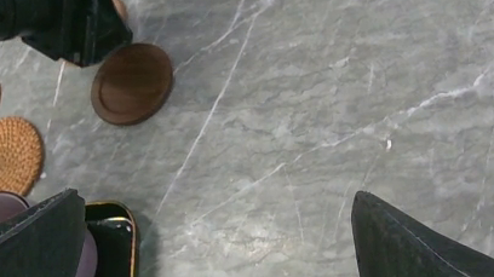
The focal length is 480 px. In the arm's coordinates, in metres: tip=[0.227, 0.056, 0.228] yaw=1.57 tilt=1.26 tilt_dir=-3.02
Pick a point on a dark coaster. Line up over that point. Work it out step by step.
Dark coaster: pixel (135, 80)
Where the gripper would land: (342, 270)
Offset right in the image ≈ -0.187 m
Offset up in the image ≈ 0.187 m
Image right, in the arm's axes = (cos(yaw), sin(yaw)) = (cos(1.57), sin(1.57)) = (0.001, 1.000)
Image up, in the arm's axes = (-sin(yaw), cos(yaw)) = (-1.000, 0.001)
Move = offset right · image right + offset up · image up = -0.187 · (0.001, 1.000) + 0.187 · (-1.000, 0.001) = (-0.187, -0.187) m
Goal = tip + move = (0.227, 0.056) + (-0.187, -0.187) = (0.040, -0.131) m
Length of the move = √((-0.187)² + (-0.187)²) = 0.264 m
Lined up before moving (within 0.02 m)? 0.264 ≥ 0.02, so no
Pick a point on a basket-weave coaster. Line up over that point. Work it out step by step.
Basket-weave coaster: pixel (3, 159)
Where the gripper would land: (342, 270)
Offset right in the image ≈ -0.340 m
Offset up in the image ≈ 0.122 m
Image right, in the arm's axes = (cos(yaw), sin(yaw)) = (cos(1.57), sin(1.57)) = (0.001, 1.000)
Image up, in the arm's axes = (-sin(yaw), cos(yaw)) = (-1.000, 0.001)
Move = offset right · image right + offset up · image up = -0.340 · (0.001, 1.000) + 0.122 · (-1.000, 0.001) = (-0.122, -0.340) m
Goal = tip + move = (0.227, 0.056) + (-0.122, -0.340) = (0.105, -0.284) m
Length of the move = √((-0.122)² + (-0.340)²) = 0.361 m
Lined up before moving (within 0.02 m)? 0.361 ≥ 0.02, so no
